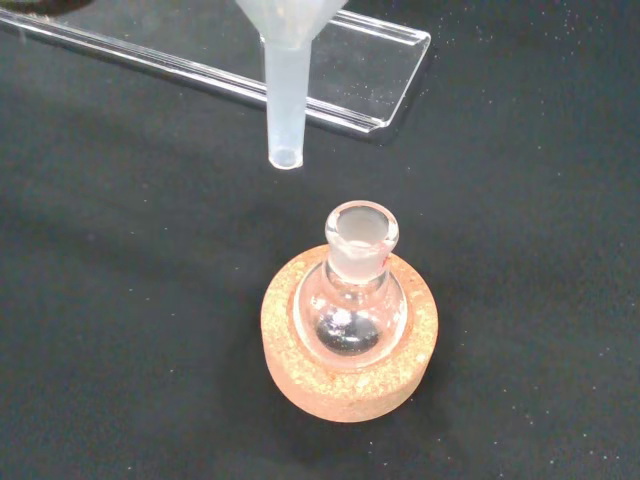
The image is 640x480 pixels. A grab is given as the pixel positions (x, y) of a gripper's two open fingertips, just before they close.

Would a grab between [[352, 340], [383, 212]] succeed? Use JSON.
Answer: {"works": true}

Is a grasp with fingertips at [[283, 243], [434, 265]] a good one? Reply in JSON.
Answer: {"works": true}

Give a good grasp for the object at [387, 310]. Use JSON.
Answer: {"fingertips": [[270, 258], [438, 256]]}

